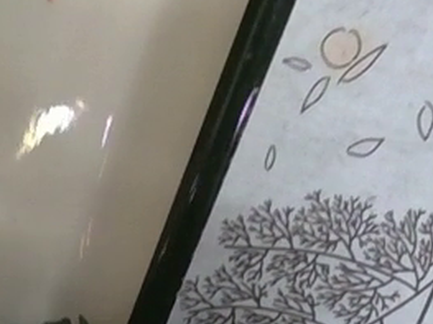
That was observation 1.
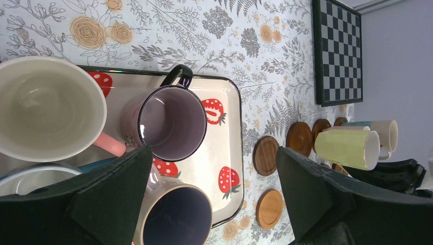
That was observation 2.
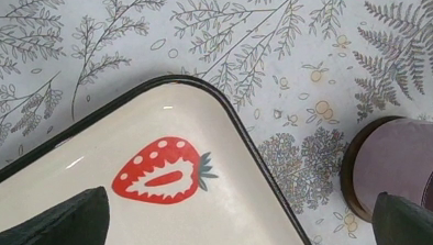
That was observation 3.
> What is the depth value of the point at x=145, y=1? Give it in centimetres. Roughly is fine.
approximately 31 centimeters
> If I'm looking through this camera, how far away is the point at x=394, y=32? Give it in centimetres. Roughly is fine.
approximately 36 centimeters
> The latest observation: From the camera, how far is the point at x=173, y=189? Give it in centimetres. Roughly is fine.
approximately 32 centimeters
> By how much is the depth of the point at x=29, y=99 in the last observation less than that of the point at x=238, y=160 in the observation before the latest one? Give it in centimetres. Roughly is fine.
13 centimeters
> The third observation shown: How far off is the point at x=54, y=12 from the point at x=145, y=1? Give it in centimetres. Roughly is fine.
approximately 6 centimeters
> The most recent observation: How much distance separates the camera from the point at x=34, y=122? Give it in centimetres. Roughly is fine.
approximately 30 centimeters
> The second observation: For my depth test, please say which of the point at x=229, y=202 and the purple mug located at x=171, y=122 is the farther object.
the point at x=229, y=202
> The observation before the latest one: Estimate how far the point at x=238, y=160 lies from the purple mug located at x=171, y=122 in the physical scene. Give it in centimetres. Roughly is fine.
approximately 16 centimeters
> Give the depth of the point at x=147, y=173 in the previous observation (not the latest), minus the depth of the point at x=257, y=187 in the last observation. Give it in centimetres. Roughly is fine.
-19 centimeters
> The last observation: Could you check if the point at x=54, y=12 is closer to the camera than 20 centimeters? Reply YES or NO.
NO
